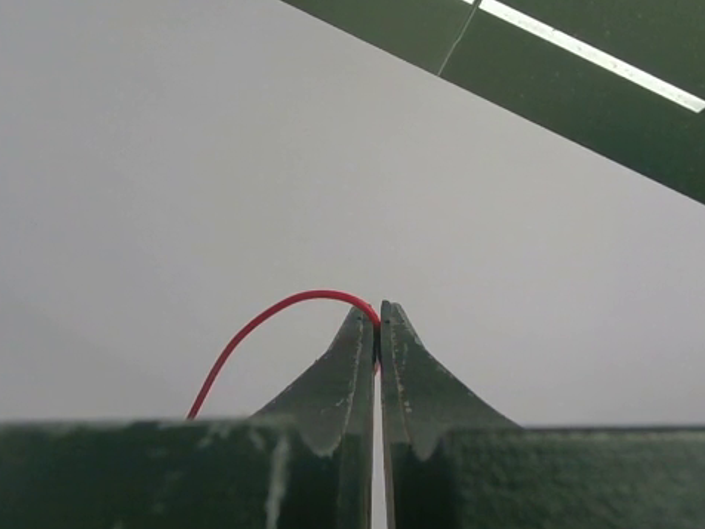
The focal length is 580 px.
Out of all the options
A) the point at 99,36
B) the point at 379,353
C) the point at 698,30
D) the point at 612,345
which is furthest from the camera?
the point at 698,30

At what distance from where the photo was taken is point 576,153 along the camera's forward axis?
537mm

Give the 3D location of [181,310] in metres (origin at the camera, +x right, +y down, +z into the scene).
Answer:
(-0.147, 0.040, 0.508)

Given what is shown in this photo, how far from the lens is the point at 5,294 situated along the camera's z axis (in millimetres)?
514

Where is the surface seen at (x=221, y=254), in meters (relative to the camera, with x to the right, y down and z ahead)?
(-0.115, -0.009, 0.517)

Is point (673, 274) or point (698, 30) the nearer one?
point (673, 274)

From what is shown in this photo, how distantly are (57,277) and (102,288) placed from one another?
4.2 centimetres

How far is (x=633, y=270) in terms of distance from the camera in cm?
51.4

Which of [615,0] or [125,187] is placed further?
[615,0]

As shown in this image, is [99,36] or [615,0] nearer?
[99,36]

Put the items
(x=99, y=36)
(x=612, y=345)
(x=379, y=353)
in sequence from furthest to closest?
(x=99, y=36), (x=612, y=345), (x=379, y=353)

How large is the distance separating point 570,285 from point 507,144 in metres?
0.144

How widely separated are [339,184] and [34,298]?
0.929 ft

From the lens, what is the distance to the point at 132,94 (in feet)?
1.796

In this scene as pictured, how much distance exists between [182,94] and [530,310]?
1.241ft

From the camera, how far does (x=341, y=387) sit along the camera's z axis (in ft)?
0.305

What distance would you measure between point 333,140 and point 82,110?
0.236 m

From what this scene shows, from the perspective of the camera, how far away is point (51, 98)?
1.798 ft

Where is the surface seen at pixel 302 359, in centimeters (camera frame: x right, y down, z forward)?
(-4.3, 8.3, 51.0)

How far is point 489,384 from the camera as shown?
0.498m

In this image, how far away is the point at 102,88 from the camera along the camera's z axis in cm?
54.9

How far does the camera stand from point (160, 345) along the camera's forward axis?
19.79 inches

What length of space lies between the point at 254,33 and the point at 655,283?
0.446 m
